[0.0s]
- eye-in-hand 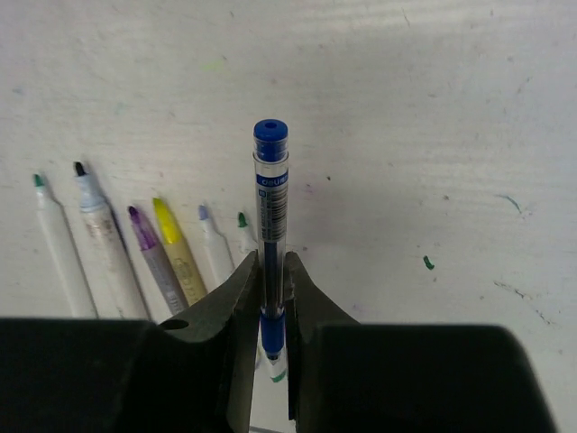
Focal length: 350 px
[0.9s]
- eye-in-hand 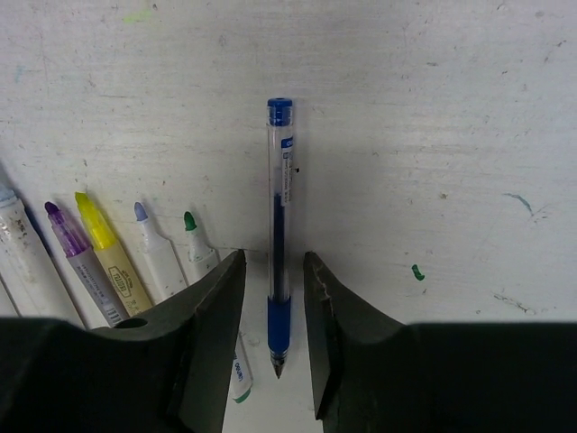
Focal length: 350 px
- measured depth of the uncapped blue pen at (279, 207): 5.3 in
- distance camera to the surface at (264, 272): 6.1 in
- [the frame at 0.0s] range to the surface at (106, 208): 7.8 in
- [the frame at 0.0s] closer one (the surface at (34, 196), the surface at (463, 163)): The surface at (463, 163)
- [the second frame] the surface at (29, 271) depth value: 6.5 in
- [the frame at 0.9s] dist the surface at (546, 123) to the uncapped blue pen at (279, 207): 3.6 in
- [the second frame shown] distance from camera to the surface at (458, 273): 5.5 in
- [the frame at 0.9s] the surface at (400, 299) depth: 6.0 in
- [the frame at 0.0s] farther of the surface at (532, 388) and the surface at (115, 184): The surface at (115, 184)
